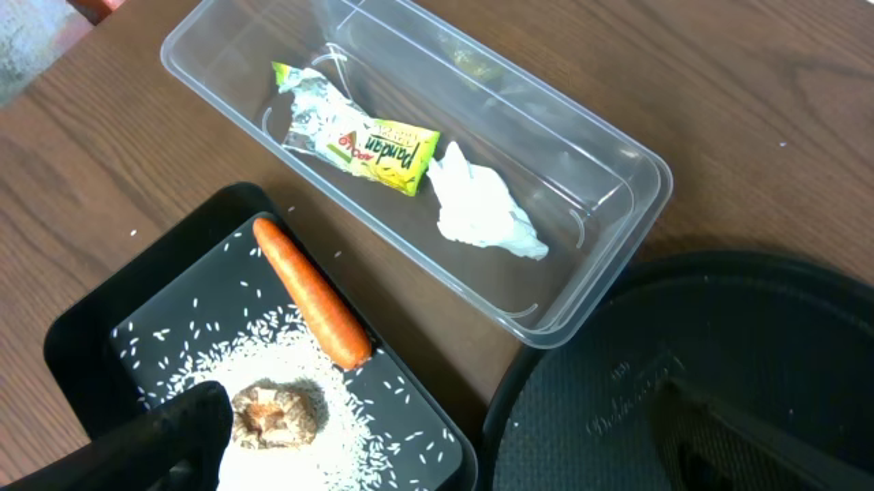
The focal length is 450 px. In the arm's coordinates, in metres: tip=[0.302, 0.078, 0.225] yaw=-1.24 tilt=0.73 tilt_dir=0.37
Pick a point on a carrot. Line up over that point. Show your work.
Carrot: pixel (335, 328)
Spot straight below the gripper: (446, 378)
Offset right in the image ≈ -0.077 m
Offset up in the image ≈ 0.033 m
Image right, in the arm's axes = (cos(yaw), sin(yaw)) = (cos(-1.24), sin(-1.24)) = (0.325, -0.946)
Image up, in the arm's axes = (-sin(yaw), cos(yaw)) = (0.946, 0.325)
Move = offset right × image right + offset up × image up = -0.077 × (0.325, -0.946) + 0.033 × (0.946, 0.325) = (0.006, 0.084) m
Goal = tip + move = (0.302, 0.078) + (0.006, 0.084) = (0.308, 0.162) m
Distance to move = √(0.006² + 0.084²) = 0.084 m
Lined up to begin with (within 0.02 m)? 0.084 ≥ 0.02, so no
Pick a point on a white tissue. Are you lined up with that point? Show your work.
White tissue: pixel (484, 220)
Spot straight below the gripper: (446, 378)
Offset right in the image ≈ 0.026 m
Offset up in the image ≈ 0.109 m
Image right, in the arm's axes = (cos(yaw), sin(yaw)) = (cos(-1.24), sin(-1.24)) = (0.325, -0.946)
Image up, in the arm's axes = (-sin(yaw), cos(yaw)) = (0.946, 0.325)
Move = offset right × image right + offset up × image up = 0.026 × (0.325, -0.946) + 0.109 × (0.946, 0.325) = (0.112, 0.011) m
Goal = tip + move = (0.302, 0.078) + (0.112, 0.011) = (0.414, 0.089) m
Distance to move = √(0.112² + 0.011²) = 0.113 m
Lined up (within 0.02 m)? 0.113 ≥ 0.02, so no
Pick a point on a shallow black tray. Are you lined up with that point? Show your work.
Shallow black tray: pixel (99, 386)
Spot straight below the gripper: (446, 378)
Offset right in the image ≈ -0.254 m
Offset up in the image ≈ -0.011 m
Image right, in the arm's axes = (cos(yaw), sin(yaw)) = (cos(-1.24), sin(-1.24)) = (0.325, -0.946)
Image up, in the arm's axes = (-sin(yaw), cos(yaw)) = (0.946, 0.325)
Move = offset right × image right + offset up × image up = -0.254 × (0.325, -0.946) + (-0.011) × (0.946, 0.325) = (-0.093, 0.237) m
Goal = tip + move = (0.302, 0.078) + (-0.093, 0.237) = (0.209, 0.315) m
Distance to move = √((-0.093)² + 0.237²) = 0.255 m
Lined up (within 0.02 m)? 0.255 ≥ 0.02, so no
